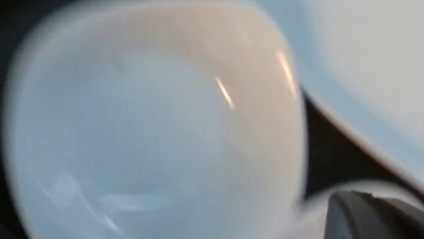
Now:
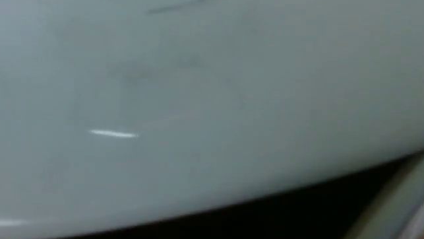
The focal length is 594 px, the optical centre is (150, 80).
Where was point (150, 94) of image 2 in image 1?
[158, 237]
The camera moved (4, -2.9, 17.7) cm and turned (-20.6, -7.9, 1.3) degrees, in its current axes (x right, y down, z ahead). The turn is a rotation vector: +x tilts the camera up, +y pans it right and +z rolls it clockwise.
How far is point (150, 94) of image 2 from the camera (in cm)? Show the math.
In image 1: (158, 237)
Lens distortion: small
With the camera's turn undone = (158, 237) rotated by (20.6, 7.9, -1.3) degrees = (241, 19)
Parallax in x = 241 - 150 = 91 px
Pixels from centre = 241 - 150 = 91 px
Depth = (focal length * move right - pixels from centre * move ahead) / parallax = (594 * 4 - 91 * 17.7) / 91 = (2376 - 1610.7) / 91 = 765.3 / 91 = 8.4 cm
